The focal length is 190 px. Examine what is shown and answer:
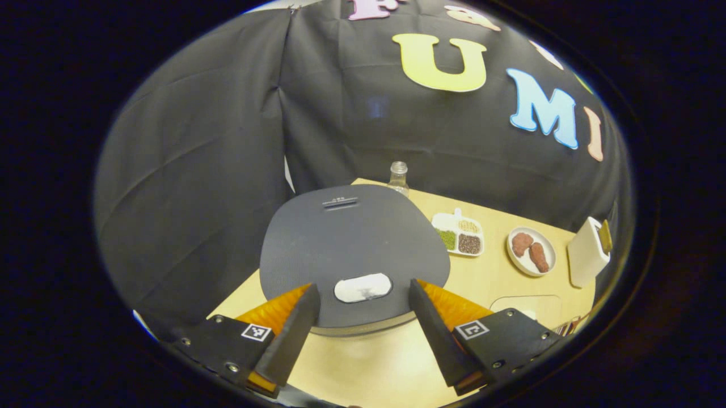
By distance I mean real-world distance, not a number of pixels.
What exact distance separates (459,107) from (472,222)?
444 millimetres

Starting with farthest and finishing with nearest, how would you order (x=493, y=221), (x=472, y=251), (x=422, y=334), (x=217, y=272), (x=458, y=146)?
(x=217, y=272) → (x=458, y=146) → (x=493, y=221) → (x=472, y=251) → (x=422, y=334)

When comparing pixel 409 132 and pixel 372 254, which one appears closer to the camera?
pixel 372 254

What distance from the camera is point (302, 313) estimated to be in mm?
104

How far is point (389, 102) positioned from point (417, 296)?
0.660m

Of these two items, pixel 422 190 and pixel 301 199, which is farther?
pixel 422 190

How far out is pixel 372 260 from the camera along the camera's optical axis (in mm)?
189

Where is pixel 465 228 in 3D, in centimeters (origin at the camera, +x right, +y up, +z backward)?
(29.5, -6.8, -45.7)

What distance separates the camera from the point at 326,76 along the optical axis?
528mm

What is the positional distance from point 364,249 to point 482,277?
13.16 inches

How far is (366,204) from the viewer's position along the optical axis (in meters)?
0.263

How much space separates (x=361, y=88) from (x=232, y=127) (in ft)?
1.766

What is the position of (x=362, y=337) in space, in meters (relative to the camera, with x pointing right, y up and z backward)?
(0.000, -0.260, -0.241)

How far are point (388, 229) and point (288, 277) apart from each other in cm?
13.7

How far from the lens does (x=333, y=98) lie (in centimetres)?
58.6

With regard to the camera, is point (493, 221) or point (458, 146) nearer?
point (493, 221)

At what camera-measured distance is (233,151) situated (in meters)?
0.571

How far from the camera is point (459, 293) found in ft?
0.996

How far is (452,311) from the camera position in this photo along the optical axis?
89 mm

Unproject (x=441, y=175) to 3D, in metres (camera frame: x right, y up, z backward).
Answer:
(0.308, 0.142, -0.653)

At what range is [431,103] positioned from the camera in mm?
495

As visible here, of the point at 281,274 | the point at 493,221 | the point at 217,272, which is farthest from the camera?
the point at 217,272

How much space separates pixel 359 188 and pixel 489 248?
40.5cm
